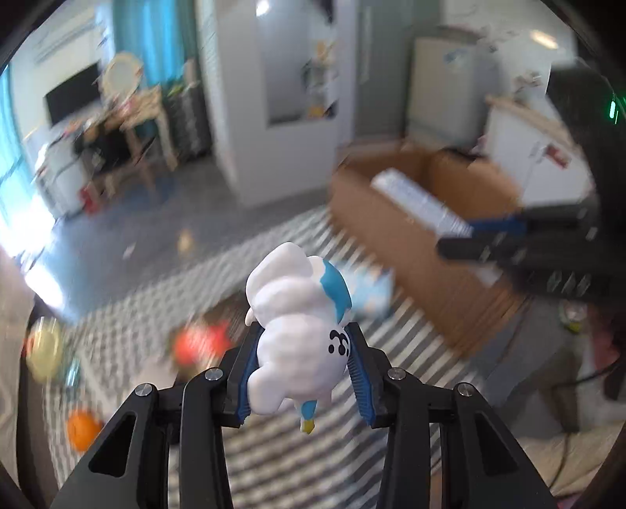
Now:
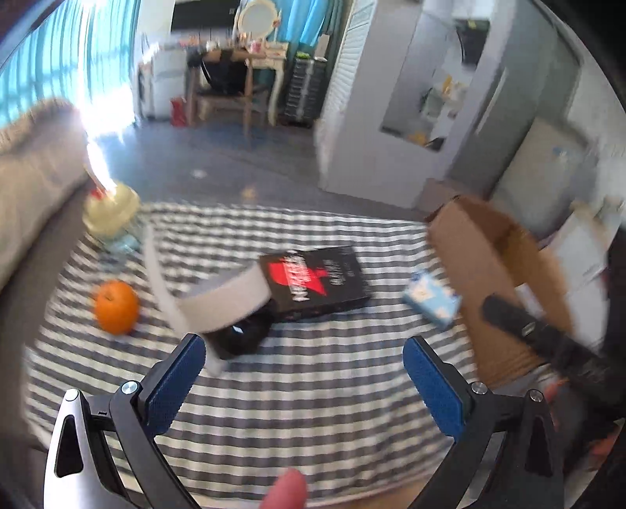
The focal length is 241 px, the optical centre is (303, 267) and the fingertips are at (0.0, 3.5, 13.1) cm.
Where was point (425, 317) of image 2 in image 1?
[358, 315]
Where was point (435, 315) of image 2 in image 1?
[367, 308]
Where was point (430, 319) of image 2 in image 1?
[363, 315]
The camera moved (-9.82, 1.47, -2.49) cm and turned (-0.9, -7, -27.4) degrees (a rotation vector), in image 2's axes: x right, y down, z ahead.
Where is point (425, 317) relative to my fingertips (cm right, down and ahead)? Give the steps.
Same point in image 1: (358, 315)
Lens distortion: too large to triangulate
Depth ≈ 28.0 cm
Right of the camera ≈ 15.9 cm
Down from the camera ≈ 6.5 cm
From the fingertips = (right, down, depth) − fingertips = (15.9, 6.5, 28.0) − (0.0, 3.5, 13.1) = (15.9, 3.0, 14.9) cm
Between the fingers? no
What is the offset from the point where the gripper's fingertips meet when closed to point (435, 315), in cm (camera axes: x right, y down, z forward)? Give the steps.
Same point in image 1: (367, 308)
Lens distortion: too large to triangulate
Depth ≈ 26.5 cm
Right of the camera ≈ 16.4 cm
Down from the camera ≈ 6.0 cm
From the fingertips = (right, down, depth) − fingertips = (16.4, 6.0, 26.5) − (0.0, 3.5, 13.1) = (16.4, 2.5, 13.4) cm
Between the fingers? no
